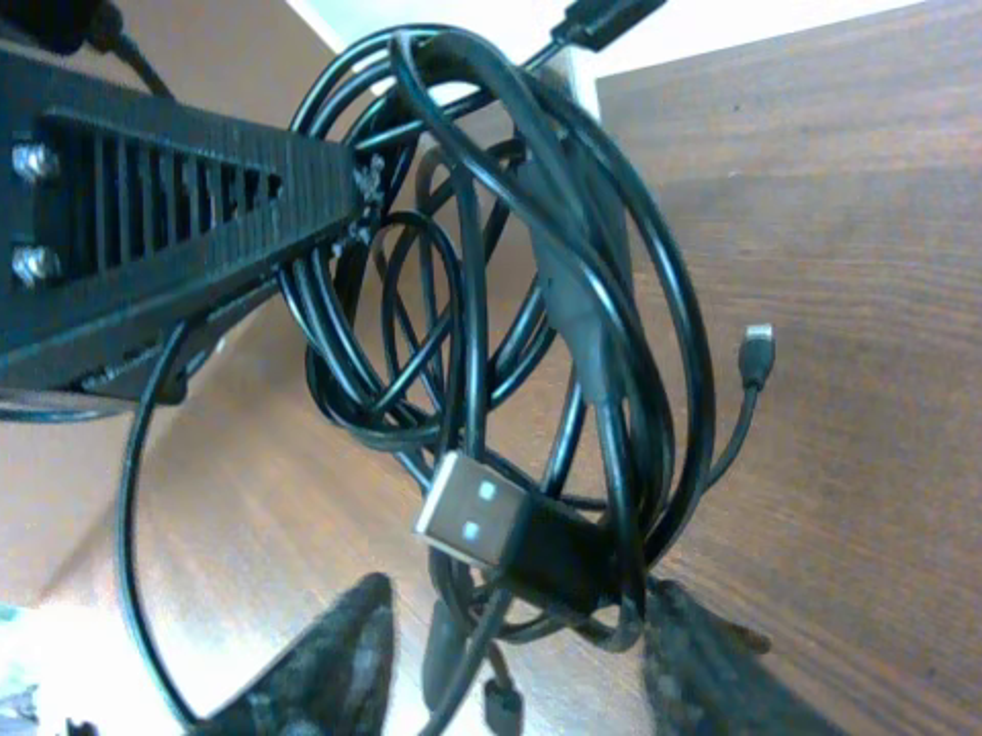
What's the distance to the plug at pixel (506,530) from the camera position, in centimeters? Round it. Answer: About 11 centimeters
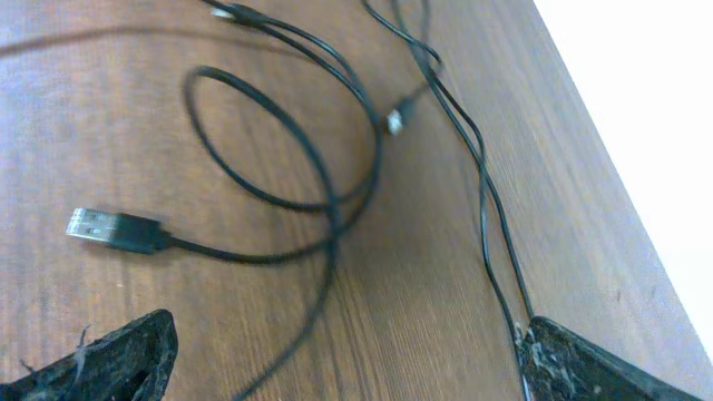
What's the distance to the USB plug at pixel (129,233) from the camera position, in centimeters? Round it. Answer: About 15 centimeters
